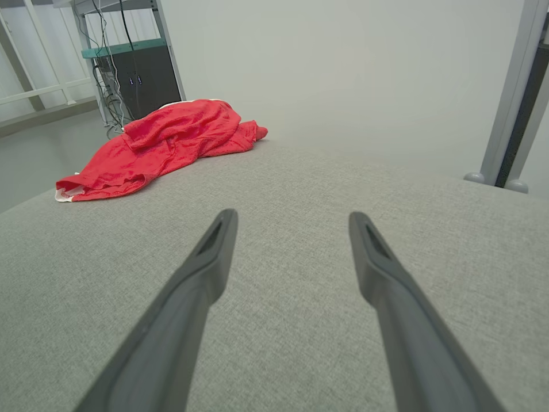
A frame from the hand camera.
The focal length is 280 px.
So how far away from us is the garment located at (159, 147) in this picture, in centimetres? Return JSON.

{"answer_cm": 45.4}

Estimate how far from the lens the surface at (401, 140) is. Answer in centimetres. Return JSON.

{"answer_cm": 62.7}

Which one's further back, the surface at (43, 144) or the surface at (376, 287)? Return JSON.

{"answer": "surface at (43, 144)"}

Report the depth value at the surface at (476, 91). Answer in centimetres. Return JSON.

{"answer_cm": 49.2}

